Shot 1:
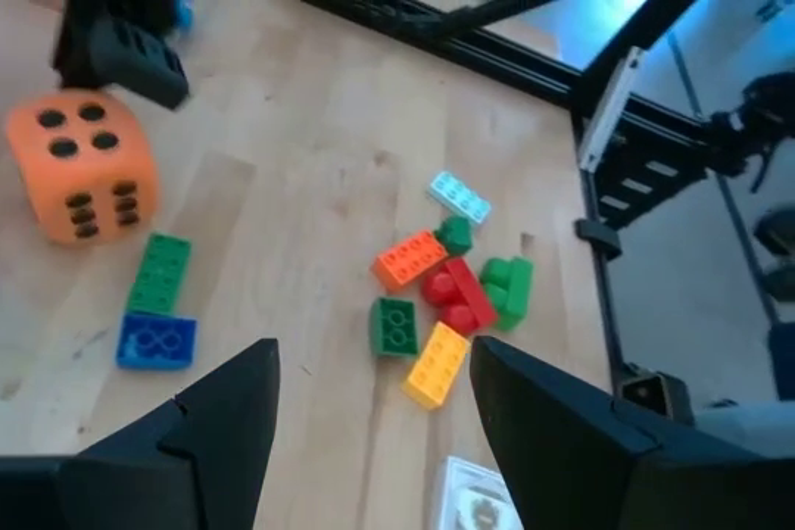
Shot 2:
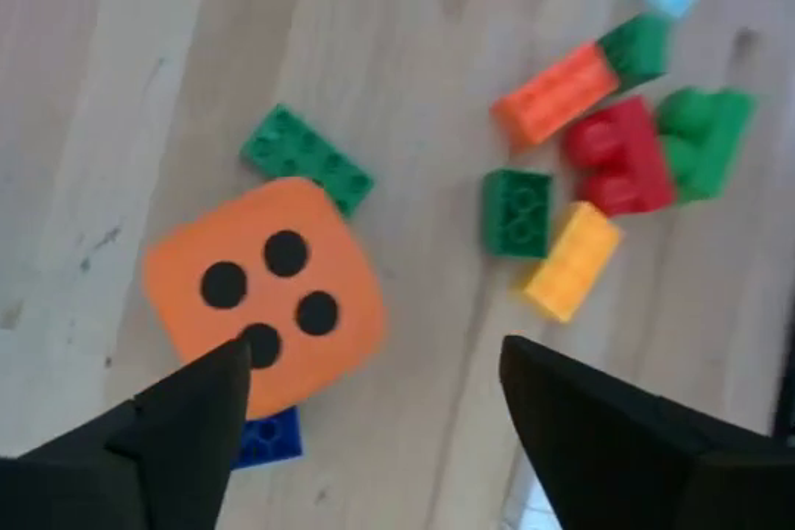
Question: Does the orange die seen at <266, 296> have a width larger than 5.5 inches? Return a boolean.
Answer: False

